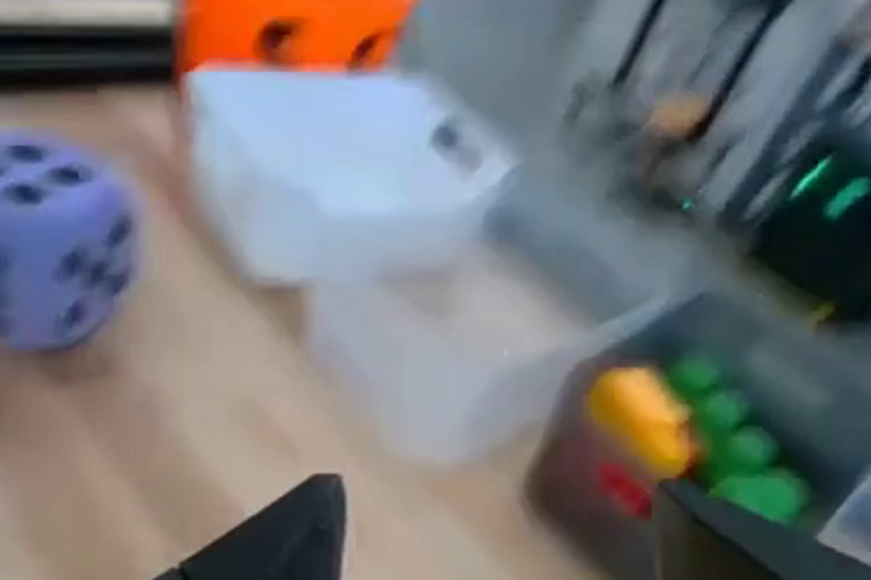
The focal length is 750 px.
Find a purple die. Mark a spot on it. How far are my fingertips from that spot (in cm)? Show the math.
Where the fingertips would meet: at (502, 507), depth ≈ 10.9 cm
Purple die: at (17, 225), depth ≈ 32.7 cm
Ahead = object depth − fingertip depth = 32.7 − 10.9 = 21.8 cm
Right of the fingertips ≈ -19.1 cm
Down from the fingertips ≈ -8.6 cm
Distance = √(ahead² + right² + down²) = √(21.8² + (-19.1)² + (-8.6)²) = 30.2 cm
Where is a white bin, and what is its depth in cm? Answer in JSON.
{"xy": [350, 167], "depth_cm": 59.7}
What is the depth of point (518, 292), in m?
0.558
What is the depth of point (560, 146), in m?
3.111
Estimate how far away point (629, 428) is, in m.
0.385
